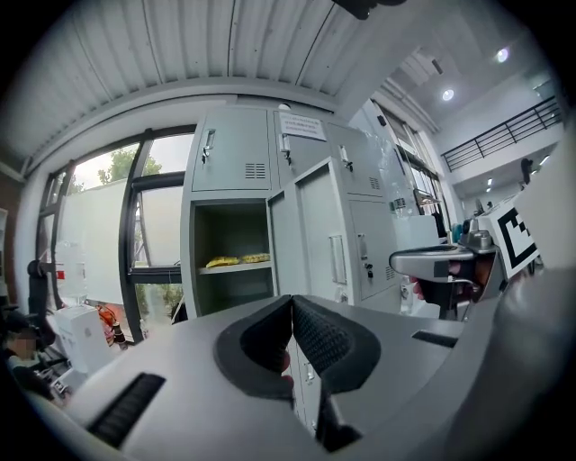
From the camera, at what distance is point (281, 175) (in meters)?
0.458

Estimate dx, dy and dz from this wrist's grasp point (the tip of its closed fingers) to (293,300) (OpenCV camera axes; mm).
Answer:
(-4, 3, -9)

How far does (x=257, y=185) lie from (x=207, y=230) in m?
0.319

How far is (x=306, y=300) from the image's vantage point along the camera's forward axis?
9.9 centimetres

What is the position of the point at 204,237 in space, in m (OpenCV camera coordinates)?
(-0.334, 0.030, 0.490)

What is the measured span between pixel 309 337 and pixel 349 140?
32.79 inches

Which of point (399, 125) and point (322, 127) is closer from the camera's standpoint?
point (322, 127)

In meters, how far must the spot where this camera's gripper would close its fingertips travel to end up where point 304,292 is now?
0.202

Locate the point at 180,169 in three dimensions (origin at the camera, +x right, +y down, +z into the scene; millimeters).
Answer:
(-1045, -581, 1044)

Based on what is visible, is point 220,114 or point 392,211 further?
point 392,211

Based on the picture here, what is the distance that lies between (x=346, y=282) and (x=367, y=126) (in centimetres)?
226.0

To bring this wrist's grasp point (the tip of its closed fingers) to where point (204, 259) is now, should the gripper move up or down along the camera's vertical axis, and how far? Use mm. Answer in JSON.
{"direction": "down", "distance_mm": 60}

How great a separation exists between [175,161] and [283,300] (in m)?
1.638

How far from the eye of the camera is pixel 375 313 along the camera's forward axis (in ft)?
0.206

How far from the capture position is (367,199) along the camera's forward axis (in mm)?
567

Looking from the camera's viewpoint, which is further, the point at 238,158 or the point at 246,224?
the point at 246,224

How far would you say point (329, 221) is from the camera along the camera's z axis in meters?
0.258

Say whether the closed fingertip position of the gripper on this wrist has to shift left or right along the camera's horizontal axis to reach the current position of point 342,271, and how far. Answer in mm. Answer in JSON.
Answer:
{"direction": "right", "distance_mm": 88}

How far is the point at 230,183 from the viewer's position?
0.402m

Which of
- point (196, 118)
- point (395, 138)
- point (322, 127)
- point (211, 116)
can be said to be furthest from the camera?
point (395, 138)

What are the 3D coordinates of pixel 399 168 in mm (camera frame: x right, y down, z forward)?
(825, -458, 802)

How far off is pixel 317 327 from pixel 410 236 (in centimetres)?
77.8

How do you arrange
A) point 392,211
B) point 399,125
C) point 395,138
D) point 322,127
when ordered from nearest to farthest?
point 322,127, point 392,211, point 395,138, point 399,125

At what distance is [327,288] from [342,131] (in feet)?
2.547

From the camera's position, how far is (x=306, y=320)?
8.2 centimetres

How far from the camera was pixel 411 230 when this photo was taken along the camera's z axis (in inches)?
22.10

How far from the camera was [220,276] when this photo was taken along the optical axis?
0.690 metres
